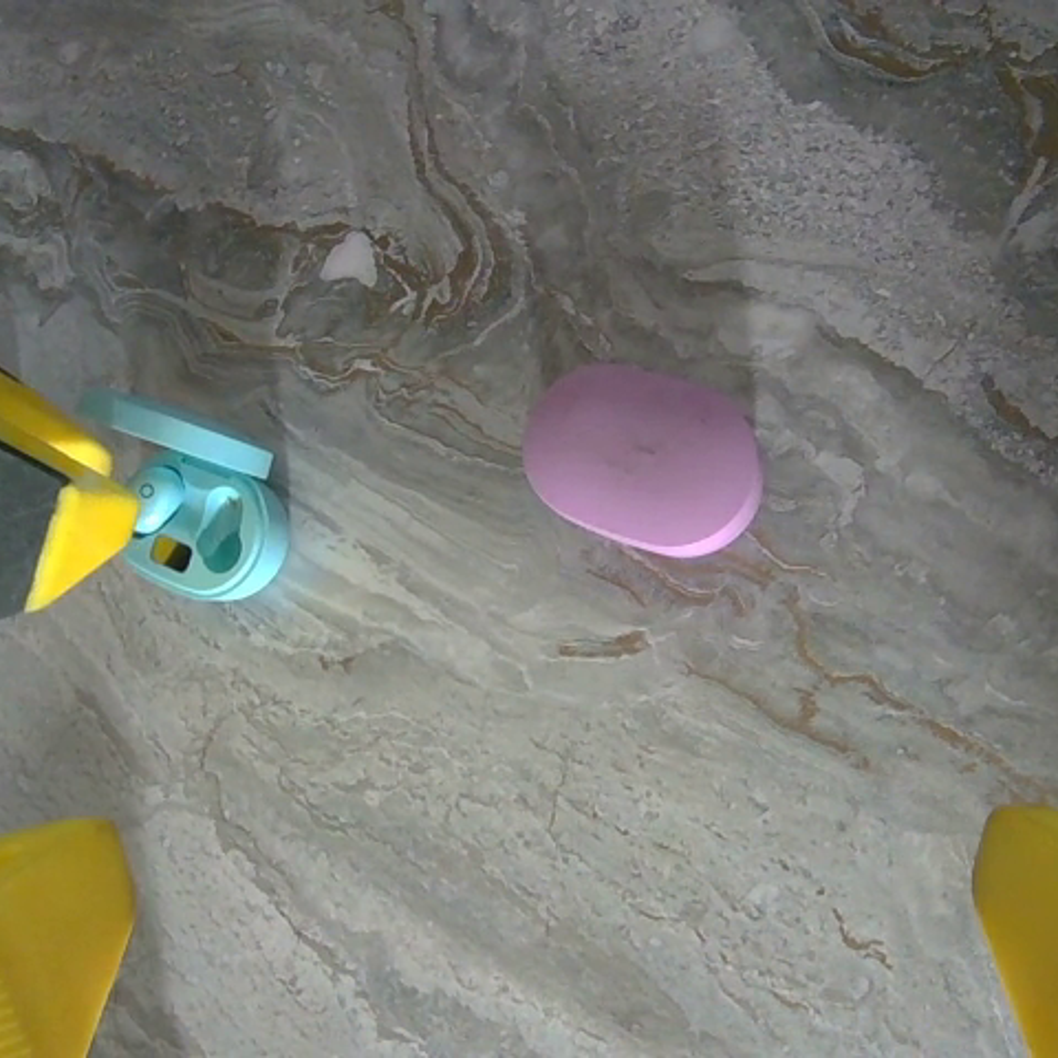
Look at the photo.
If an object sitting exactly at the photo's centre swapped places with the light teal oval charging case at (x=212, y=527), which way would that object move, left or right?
Left

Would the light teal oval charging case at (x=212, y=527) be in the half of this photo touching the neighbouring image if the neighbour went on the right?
No

